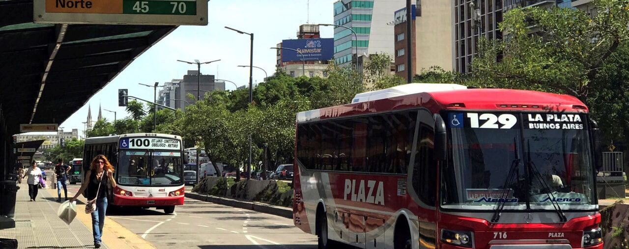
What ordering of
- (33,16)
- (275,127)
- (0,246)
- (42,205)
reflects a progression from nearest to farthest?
1. (33,16)
2. (0,246)
3. (42,205)
4. (275,127)

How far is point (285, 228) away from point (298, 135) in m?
4.82

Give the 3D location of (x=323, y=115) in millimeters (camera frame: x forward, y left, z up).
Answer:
(16281, -158, 167)

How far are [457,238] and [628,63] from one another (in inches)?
1792

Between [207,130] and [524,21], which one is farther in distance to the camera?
[207,130]

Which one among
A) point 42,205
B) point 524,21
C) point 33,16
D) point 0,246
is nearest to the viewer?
point 33,16

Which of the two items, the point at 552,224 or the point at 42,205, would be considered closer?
the point at 552,224

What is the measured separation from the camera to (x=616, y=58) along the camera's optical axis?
5066cm

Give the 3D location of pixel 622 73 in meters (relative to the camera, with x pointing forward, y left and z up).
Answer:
(51.78, -17.94, 2.99)

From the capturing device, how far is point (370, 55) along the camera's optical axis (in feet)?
121

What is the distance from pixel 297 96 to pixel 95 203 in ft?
96.9

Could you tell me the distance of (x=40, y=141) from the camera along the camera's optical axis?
50.8 meters

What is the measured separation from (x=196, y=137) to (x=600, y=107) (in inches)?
911

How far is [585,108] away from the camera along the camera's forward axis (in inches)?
456

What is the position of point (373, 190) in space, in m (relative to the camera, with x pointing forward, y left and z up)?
(13.34, -0.88, -0.99)

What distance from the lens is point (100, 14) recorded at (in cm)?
1087

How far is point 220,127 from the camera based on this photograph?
139 ft

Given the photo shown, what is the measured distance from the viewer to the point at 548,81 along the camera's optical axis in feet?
62.5

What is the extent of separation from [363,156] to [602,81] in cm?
3536

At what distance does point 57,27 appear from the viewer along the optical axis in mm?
13703

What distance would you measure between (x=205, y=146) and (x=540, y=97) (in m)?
33.2

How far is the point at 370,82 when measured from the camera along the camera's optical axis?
34.2 metres

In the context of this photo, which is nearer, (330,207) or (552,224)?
(552,224)
